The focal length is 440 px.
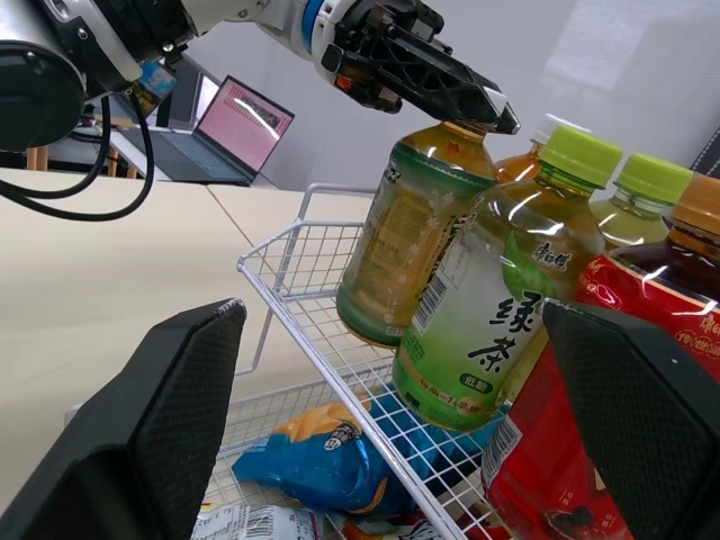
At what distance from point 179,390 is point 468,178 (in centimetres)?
19.1

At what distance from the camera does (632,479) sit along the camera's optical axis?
7.1 centimetres

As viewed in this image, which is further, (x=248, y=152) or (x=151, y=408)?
(x=248, y=152)

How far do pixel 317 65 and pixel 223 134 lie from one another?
1115 millimetres

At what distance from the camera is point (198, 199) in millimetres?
679

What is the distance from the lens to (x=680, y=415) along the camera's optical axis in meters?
0.06

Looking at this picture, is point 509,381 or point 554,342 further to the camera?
point 509,381

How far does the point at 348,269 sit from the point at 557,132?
144 mm

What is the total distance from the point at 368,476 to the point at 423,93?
0.673 ft

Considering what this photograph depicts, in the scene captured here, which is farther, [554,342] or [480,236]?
[480,236]

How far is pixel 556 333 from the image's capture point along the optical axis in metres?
0.10

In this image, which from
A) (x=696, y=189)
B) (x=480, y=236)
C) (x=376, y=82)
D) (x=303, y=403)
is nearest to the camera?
(x=696, y=189)

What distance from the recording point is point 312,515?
27.5 centimetres

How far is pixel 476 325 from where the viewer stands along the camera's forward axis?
0.639 ft

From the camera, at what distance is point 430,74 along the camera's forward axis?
0.712 ft

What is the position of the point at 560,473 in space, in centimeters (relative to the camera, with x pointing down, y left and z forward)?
(7.5, -7.4, 16.2)

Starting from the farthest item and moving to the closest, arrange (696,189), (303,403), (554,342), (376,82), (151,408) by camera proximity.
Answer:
(303,403)
(376,82)
(696,189)
(554,342)
(151,408)

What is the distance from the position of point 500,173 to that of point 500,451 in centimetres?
15.3

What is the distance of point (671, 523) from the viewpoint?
0.06 m

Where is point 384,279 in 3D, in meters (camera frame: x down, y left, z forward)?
(0.004, -0.013, 0.256)

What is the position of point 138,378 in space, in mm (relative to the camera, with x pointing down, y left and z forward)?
(16, 33, 64)

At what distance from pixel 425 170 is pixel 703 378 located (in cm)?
17.5

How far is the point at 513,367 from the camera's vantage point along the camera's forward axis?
7.89 inches
